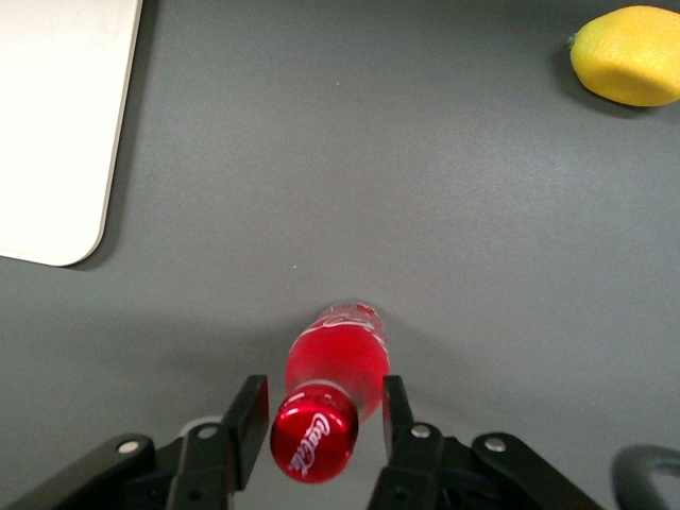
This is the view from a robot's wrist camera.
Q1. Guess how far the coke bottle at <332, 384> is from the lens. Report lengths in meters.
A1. 0.143 meters

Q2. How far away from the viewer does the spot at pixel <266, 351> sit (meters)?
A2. 0.315 meters

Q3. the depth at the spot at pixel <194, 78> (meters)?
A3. 0.318 meters

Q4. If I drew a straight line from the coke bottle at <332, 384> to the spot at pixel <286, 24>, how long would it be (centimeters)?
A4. 28.4 centimeters

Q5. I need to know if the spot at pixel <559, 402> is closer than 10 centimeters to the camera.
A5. No

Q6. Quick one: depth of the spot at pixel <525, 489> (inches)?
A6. 3.3 inches

